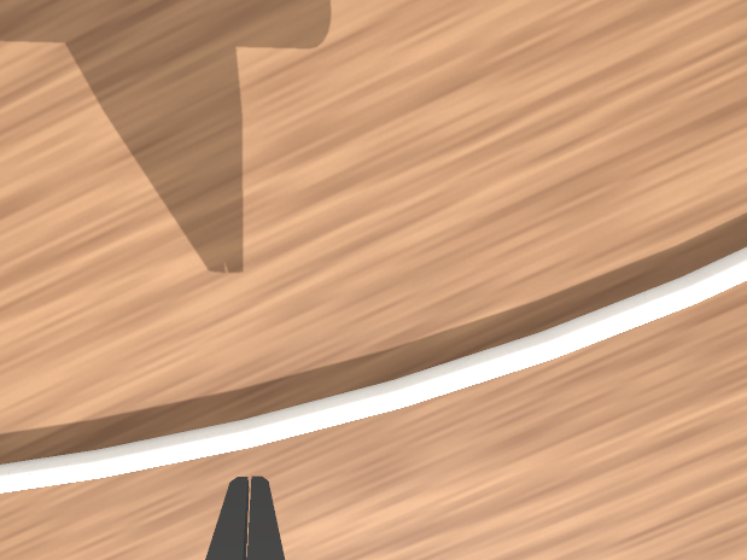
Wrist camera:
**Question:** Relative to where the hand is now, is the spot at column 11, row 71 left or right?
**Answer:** Left.

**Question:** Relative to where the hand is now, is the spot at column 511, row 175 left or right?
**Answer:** Right.

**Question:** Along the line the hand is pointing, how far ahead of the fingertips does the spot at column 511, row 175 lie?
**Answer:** 4.9 centimetres.

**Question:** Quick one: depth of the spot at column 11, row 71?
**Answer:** 15.4 centimetres.

